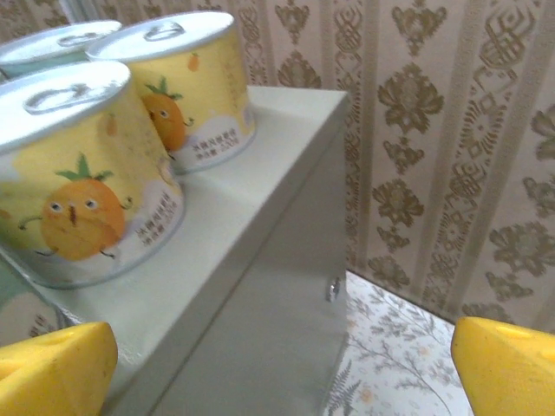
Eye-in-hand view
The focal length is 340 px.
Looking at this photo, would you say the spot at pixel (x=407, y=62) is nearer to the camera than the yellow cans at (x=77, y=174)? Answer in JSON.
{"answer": false}
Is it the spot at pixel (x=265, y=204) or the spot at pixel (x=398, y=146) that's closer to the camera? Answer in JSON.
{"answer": "spot at pixel (x=265, y=204)"}
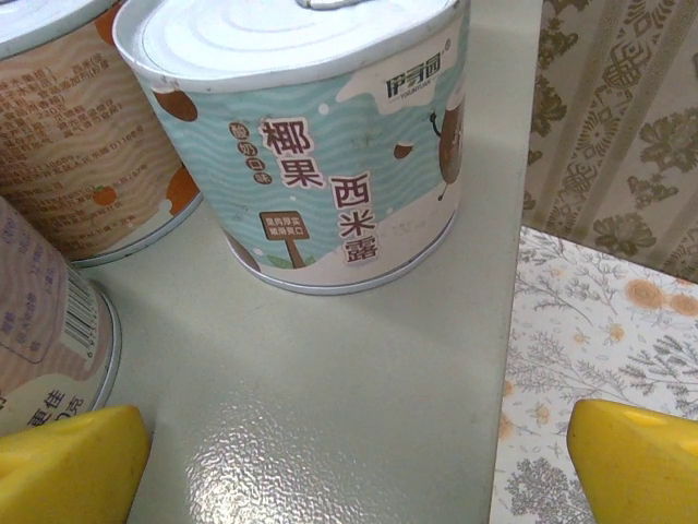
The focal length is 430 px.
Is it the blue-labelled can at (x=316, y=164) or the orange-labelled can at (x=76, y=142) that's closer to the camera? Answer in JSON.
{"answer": "blue-labelled can"}
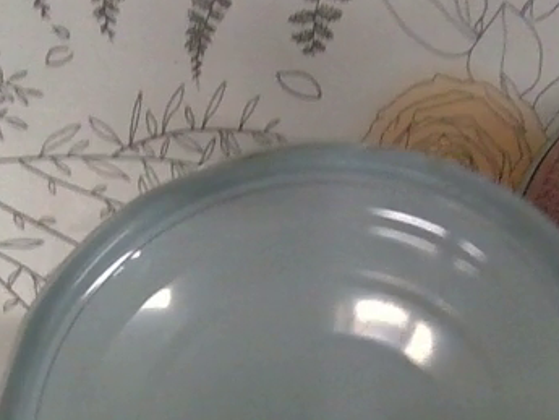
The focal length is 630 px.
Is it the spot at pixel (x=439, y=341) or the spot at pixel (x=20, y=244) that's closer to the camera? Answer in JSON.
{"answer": "spot at pixel (x=439, y=341)"}
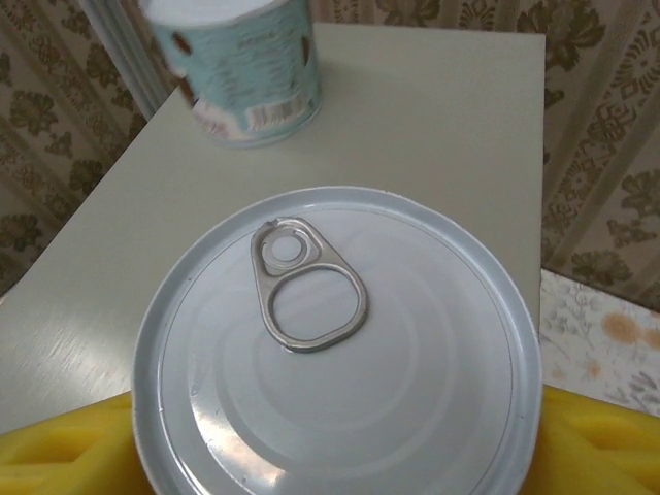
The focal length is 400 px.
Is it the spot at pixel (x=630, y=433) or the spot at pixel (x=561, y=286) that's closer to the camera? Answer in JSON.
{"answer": "spot at pixel (x=630, y=433)"}
